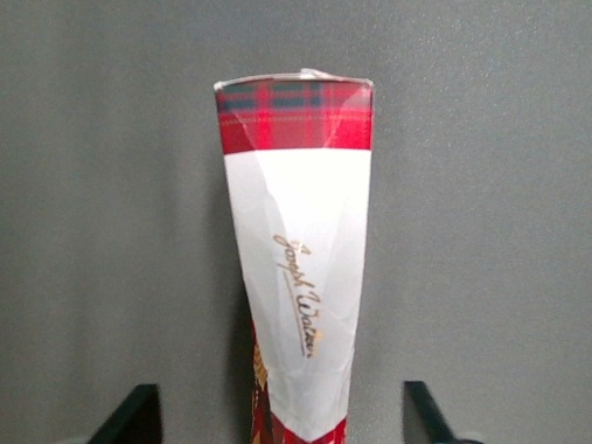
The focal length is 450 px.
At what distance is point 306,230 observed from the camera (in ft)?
0.36

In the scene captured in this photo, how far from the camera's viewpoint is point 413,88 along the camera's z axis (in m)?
0.21

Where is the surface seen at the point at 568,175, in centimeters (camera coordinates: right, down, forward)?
(13.0, -2.2, 21.2)

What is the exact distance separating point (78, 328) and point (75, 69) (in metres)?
0.12

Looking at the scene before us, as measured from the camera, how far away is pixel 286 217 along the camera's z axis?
111 millimetres

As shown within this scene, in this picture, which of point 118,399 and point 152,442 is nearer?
point 152,442

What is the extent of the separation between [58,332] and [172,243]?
0.07 metres

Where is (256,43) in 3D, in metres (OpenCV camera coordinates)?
(-0.018, -0.081, 0.210)

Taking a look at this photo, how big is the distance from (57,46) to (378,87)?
14.7 cm

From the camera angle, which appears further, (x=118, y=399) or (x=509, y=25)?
(x=118, y=399)

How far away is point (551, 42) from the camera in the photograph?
0.21 meters

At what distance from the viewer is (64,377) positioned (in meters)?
0.23

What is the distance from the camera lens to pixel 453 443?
0.11 m

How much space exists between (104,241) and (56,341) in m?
0.06

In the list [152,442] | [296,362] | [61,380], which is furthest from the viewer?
[61,380]

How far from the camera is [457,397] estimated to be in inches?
8.79

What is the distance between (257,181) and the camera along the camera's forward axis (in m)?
0.11

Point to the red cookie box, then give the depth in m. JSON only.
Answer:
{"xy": [299, 298], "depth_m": 0.111}
